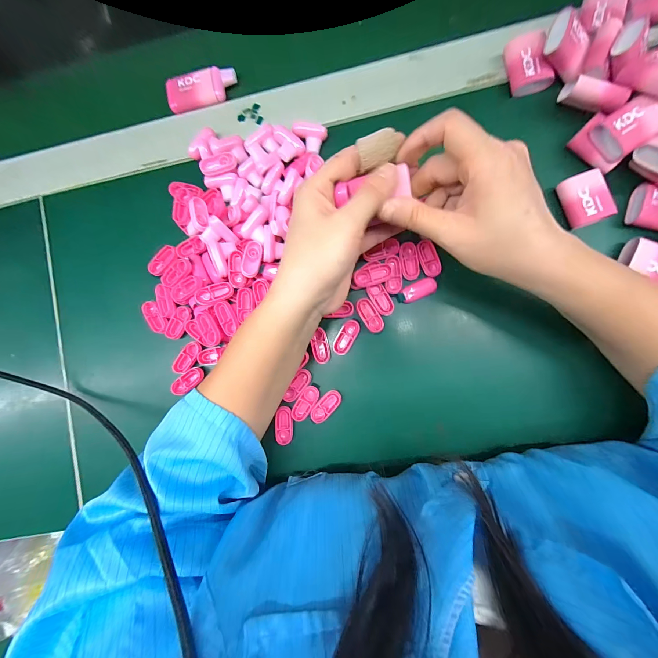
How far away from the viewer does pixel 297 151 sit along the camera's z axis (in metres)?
0.273

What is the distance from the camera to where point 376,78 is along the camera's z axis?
279 mm

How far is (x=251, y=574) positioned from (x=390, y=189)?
250 millimetres

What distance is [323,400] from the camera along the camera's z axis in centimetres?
26.4

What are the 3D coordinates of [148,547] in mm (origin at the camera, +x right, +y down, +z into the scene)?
(-106, 129, 169)

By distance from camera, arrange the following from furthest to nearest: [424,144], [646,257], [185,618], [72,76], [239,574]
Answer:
[72,76] → [646,257] → [424,144] → [239,574] → [185,618]

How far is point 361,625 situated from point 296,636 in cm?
3.3

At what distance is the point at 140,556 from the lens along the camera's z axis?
16.4 centimetres

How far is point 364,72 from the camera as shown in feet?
0.922

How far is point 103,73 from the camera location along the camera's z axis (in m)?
0.601

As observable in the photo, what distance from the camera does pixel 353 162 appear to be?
0.196 metres

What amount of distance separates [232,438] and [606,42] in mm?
430

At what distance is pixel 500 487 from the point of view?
210 mm

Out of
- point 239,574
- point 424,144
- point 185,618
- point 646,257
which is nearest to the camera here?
point 185,618

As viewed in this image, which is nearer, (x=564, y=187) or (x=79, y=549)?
(x=79, y=549)

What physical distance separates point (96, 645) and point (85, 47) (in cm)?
90.7

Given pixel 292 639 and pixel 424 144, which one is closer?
pixel 292 639

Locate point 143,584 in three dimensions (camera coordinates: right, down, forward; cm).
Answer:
(-10.3, 14.2, 16.0)

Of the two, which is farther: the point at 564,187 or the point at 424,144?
the point at 564,187

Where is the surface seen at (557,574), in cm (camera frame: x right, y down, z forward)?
(12.1, 13.0, 15.2)

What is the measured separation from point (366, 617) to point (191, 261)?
0.933ft

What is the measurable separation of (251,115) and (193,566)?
1.236 feet

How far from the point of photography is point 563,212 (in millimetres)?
258
